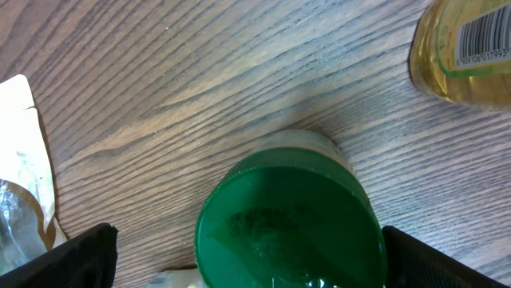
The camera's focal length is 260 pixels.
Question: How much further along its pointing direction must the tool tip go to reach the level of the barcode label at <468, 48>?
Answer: 0.029m

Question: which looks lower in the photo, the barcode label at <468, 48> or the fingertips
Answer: the fingertips

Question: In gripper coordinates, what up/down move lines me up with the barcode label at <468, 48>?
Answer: up: 0.063m

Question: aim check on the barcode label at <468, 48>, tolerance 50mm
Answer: nope

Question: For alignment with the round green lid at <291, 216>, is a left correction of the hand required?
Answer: nope

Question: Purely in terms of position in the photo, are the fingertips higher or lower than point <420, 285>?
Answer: higher

